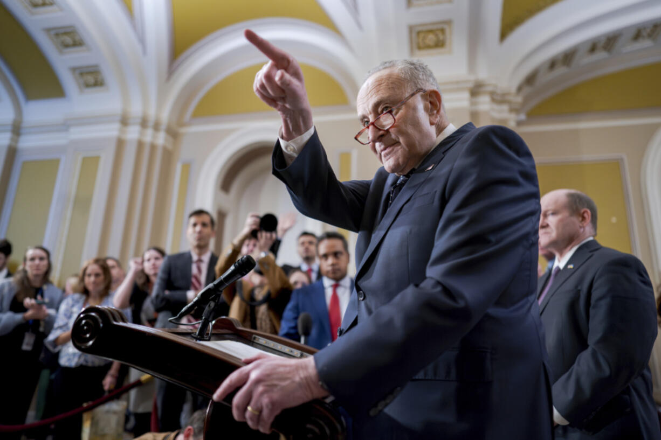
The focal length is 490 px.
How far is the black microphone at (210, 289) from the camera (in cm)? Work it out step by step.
Edge pixels: (174, 322), (250, 255)
Real size across the line of sight ≈ 22.7 cm
Size in pixels = √((250 - 174)² + (322 - 255)²) = 101 px
Depth = focal length × real size / size in pixels = 490 × 22.7 / 101 = 110.1 cm
